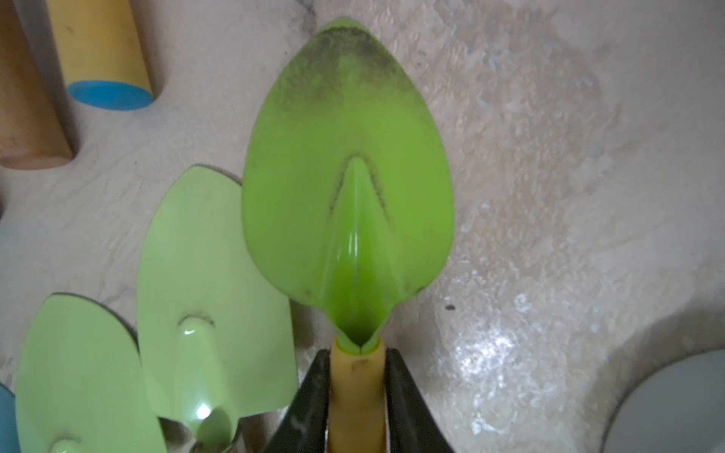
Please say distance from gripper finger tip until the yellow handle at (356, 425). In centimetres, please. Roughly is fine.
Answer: 2
